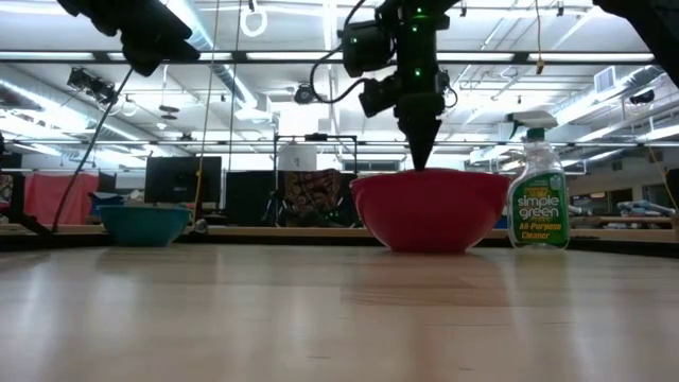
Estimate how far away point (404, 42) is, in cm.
47.4
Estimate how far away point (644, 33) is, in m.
0.424
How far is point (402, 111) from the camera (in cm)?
41.6
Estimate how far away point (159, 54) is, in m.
0.393
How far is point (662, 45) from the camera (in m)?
0.407
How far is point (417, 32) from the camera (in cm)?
46.6
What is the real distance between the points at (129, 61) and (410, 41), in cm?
35.8
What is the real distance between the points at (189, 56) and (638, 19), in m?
0.540
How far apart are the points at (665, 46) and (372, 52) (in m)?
0.346
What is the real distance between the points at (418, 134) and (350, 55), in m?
0.151
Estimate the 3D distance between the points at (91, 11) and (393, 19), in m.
0.362
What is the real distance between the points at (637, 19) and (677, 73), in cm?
8.1
